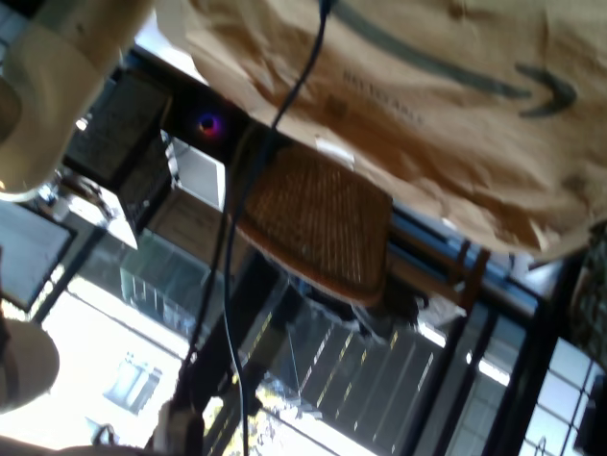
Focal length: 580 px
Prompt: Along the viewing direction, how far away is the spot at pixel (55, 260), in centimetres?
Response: About 215.0 centimetres

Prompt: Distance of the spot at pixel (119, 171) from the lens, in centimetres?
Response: About 188.3 centimetres

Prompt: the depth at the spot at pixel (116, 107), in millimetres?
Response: About 1940 millimetres

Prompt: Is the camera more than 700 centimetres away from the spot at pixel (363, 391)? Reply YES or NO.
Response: NO

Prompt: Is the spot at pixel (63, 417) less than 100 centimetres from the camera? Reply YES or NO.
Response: NO

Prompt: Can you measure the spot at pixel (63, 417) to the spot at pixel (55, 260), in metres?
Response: About 1.288 metres

